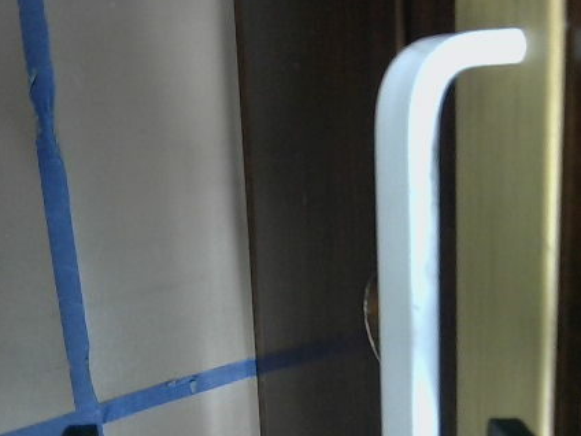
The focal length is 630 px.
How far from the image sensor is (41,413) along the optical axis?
10.22 inches

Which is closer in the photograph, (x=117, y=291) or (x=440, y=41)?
(x=440, y=41)

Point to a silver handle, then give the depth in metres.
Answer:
[410, 288], 0.144 metres

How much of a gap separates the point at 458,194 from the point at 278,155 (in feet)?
0.342

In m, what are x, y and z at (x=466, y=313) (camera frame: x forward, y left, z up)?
(0.165, -0.044, -0.024)

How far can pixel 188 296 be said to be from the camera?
0.285m

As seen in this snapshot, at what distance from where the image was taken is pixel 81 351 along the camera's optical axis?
264 mm

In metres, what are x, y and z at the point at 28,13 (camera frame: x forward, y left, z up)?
(0.231, 0.099, 0.078)

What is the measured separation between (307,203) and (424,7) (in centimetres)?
8.9

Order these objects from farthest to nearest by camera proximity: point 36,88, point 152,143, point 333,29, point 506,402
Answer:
point 152,143
point 36,88
point 333,29
point 506,402

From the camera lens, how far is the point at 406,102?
0.135 meters

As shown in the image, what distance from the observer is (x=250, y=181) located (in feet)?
0.910

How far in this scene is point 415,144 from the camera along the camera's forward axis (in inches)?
5.37

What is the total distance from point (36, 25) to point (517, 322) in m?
0.196

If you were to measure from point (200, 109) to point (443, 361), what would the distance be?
0.156 metres

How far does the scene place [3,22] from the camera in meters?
0.228

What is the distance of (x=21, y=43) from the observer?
0.232 meters

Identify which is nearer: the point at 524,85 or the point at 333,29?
the point at 524,85
